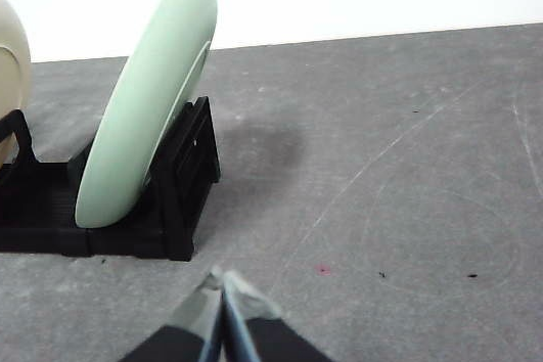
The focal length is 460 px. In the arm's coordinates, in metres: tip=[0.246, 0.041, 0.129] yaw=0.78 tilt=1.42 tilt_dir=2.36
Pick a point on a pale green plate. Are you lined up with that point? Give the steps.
Pale green plate: at (157, 80)
Going straight down, the gripper lands: below the picture
Offset right in the picture ≈ -0.033 m
Offset up in the picture ≈ 0.141 m
Picture right, in the arm's axes = (cos(yaw), sin(yaw)) = (cos(0.78), sin(0.78)) = (0.711, 0.703)
Picture up, in the arm's axes = (-sin(yaw), cos(yaw)) = (-0.703, 0.711)
Move = offset right × picture right + offset up × picture up = -0.033 × (0.711, 0.703) + 0.141 × (-0.703, 0.711) = (-0.123, 0.077) m
Goal = tip + move = (0.246, 0.041) + (-0.123, 0.077) = (0.123, 0.118) m
Length of the move = √((-0.123)² + 0.077²) = 0.145 m
Lined up (within 0.02 m)? 0.145 ≥ 0.02, so no
